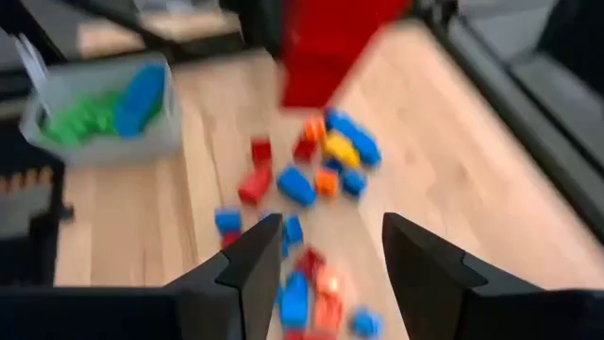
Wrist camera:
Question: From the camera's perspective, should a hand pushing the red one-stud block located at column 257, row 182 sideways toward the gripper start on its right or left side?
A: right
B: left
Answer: B: left

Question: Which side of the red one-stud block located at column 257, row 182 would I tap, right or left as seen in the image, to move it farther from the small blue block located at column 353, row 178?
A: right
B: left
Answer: A: right

